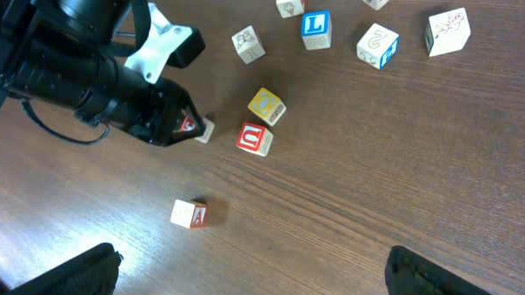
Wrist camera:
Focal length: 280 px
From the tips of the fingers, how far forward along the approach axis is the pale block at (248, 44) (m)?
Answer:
0.318m
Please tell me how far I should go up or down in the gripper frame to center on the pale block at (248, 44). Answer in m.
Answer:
up by 0.051m
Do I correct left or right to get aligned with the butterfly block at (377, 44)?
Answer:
right
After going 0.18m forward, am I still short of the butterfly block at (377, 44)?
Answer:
yep
